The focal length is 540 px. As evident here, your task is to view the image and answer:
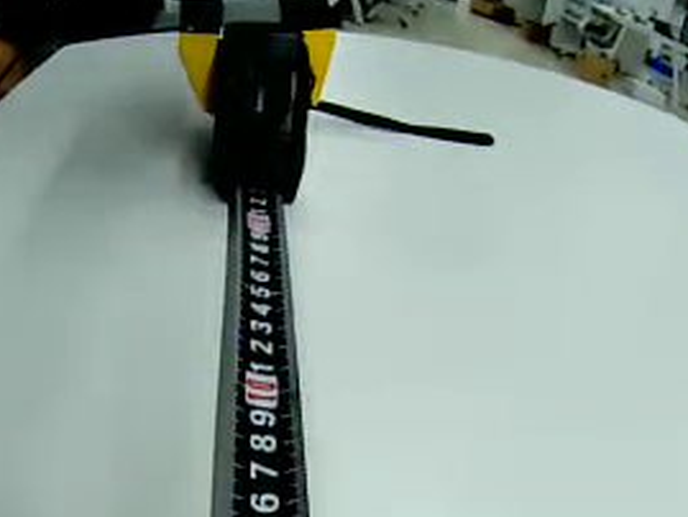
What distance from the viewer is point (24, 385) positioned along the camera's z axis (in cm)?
16.0

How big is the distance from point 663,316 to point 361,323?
0.568 feet

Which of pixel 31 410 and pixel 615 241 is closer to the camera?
pixel 31 410

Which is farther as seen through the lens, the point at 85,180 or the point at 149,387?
the point at 85,180

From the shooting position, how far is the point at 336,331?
20.0 centimetres

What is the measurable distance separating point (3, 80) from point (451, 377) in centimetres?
104.7

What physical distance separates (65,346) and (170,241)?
72mm

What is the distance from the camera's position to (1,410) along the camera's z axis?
0.150m

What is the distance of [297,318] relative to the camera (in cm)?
20.3

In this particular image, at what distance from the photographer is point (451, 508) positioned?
148 millimetres

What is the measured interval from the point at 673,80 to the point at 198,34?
4914 millimetres

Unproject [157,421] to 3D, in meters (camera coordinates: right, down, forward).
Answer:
(-0.059, 0.049, 0.157)

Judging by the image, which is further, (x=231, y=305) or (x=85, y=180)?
(x=85, y=180)

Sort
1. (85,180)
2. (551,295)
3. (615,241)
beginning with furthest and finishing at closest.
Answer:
1. (615,241)
2. (85,180)
3. (551,295)

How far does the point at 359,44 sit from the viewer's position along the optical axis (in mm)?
582

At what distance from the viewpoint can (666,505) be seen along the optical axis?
0.161 metres

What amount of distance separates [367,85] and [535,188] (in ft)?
0.590

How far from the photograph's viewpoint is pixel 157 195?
0.264m

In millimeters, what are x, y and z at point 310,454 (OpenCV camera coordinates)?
(-10, 59, 155)

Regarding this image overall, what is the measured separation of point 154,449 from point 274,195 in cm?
14.2

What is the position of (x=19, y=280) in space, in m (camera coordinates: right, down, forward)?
(-0.137, 0.001, 0.204)

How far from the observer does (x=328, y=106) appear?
1.244 feet

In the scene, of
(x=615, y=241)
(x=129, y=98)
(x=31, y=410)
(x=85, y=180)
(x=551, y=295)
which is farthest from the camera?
(x=129, y=98)
